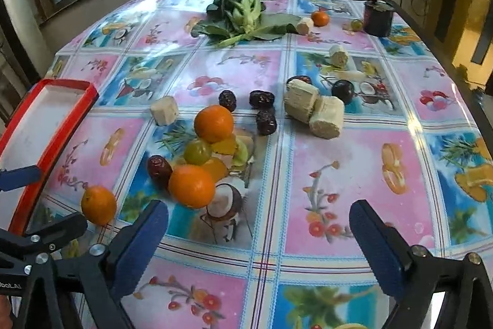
object width the orange at <214, 121> (cm) = 3.5
the orange at <214, 121> z-depth (cm) = 18.3
